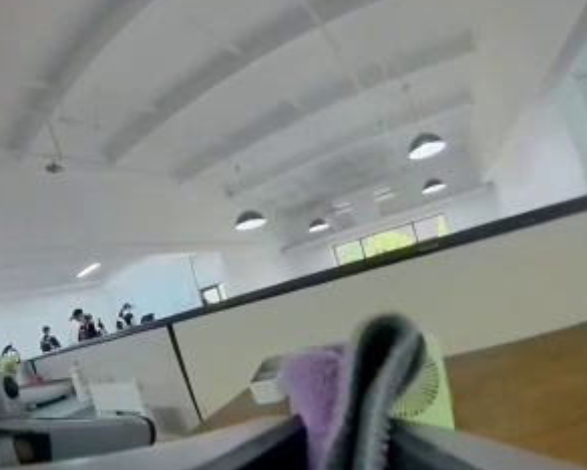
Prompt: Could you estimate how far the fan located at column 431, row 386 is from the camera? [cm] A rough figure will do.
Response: 37 centimeters

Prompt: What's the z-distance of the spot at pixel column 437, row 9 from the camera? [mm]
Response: 3056 millimeters

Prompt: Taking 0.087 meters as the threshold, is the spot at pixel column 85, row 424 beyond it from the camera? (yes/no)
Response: yes

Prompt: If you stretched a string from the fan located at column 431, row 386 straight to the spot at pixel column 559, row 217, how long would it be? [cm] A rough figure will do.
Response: 51 centimeters

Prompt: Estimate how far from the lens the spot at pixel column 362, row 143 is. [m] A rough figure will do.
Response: 5.48 meters

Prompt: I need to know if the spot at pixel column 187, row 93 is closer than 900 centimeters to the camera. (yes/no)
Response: yes

